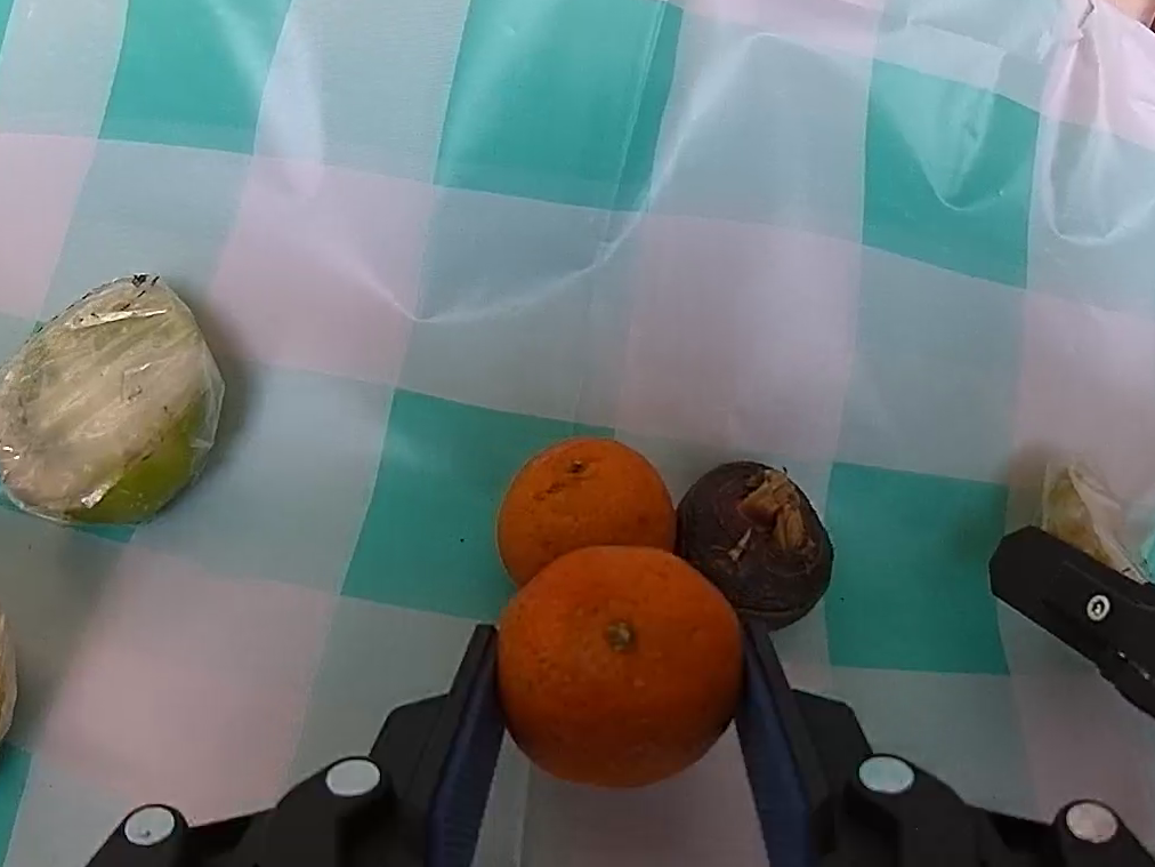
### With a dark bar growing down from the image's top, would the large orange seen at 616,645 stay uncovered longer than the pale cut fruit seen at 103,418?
yes

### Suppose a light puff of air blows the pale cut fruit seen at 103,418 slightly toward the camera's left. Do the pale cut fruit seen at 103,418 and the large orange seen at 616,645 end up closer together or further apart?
further apart

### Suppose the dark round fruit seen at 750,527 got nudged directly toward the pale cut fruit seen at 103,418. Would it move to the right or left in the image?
left

